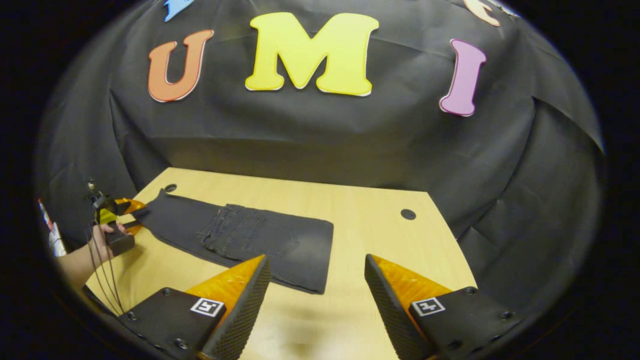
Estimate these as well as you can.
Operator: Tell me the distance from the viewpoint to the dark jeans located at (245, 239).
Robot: That's 40.4 centimetres.
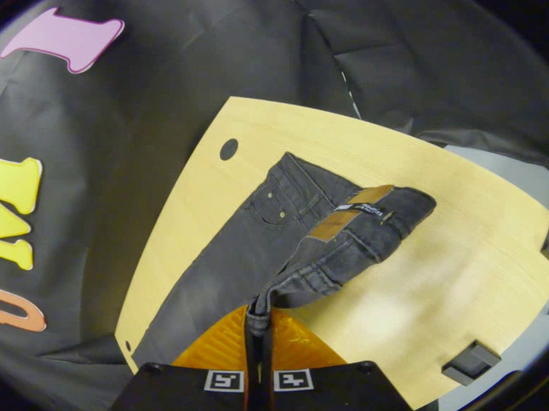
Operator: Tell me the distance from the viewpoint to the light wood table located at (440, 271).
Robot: That's 19.3 centimetres.
